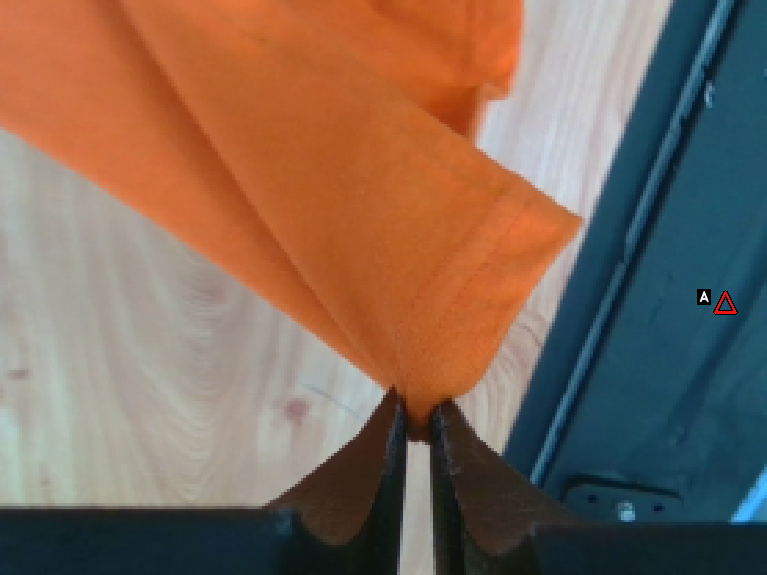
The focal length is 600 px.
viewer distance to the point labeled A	28.4 cm
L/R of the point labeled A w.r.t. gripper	right
